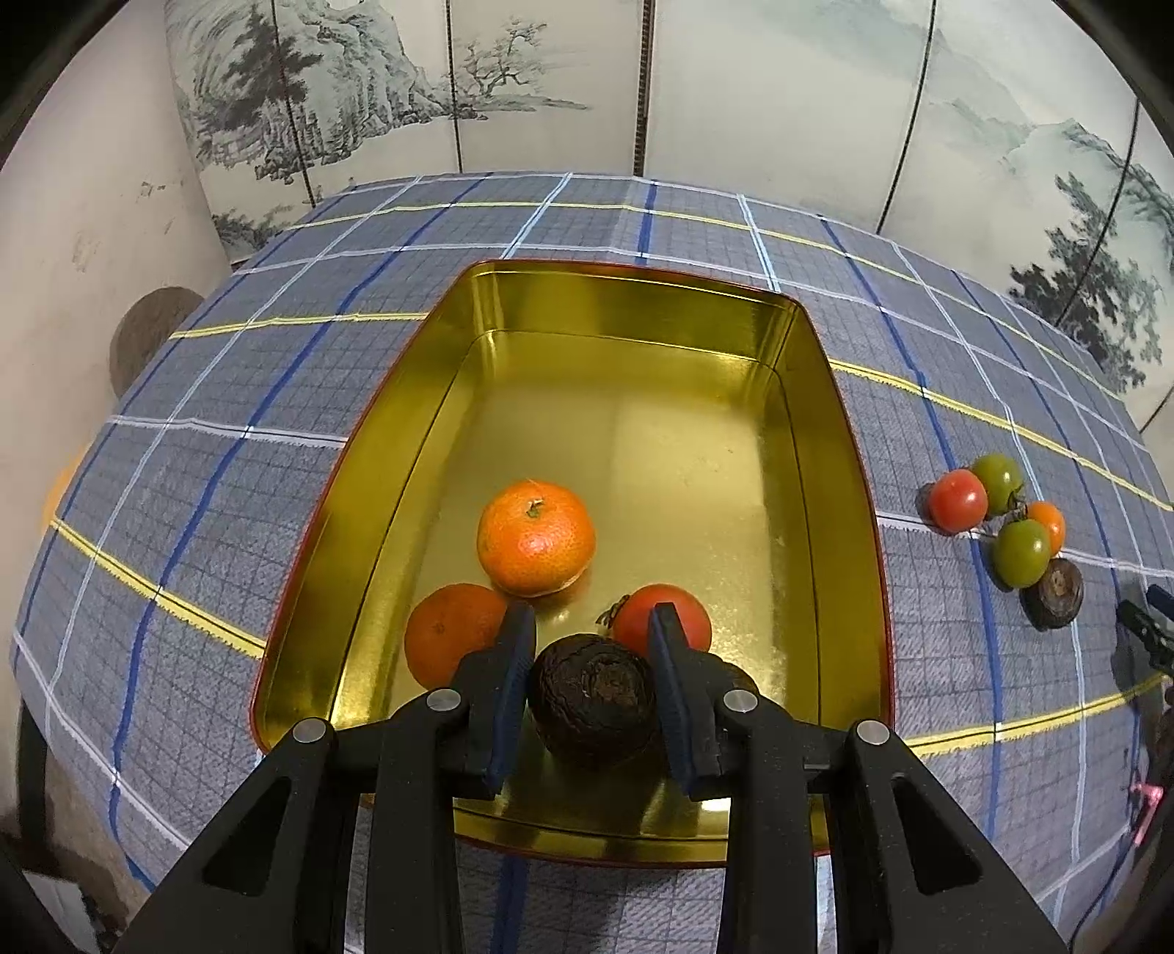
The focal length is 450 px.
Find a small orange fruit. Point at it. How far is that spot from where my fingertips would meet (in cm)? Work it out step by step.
Where the fingertips would meet: at (587, 614), depth ≈ 13.1 cm
Small orange fruit: at (536, 534), depth ≈ 14.1 cm
Forward = object depth - fingertip depth = 14.1 - 13.1 = 1.0 cm
Right of the fingertips ≈ -1.6 cm
Down from the fingertips ≈ -2.3 cm
Straight-line distance = √(forward² + right² + down²) = √(1.0² + (-1.6)² + (-2.3)²) = 3.0 cm
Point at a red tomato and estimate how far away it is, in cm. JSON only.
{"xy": [960, 494], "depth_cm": 16.3}
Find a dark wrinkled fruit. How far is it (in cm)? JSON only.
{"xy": [588, 690], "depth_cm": 10.0}
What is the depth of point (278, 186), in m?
0.856
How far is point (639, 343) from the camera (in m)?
0.240
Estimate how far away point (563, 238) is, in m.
0.327
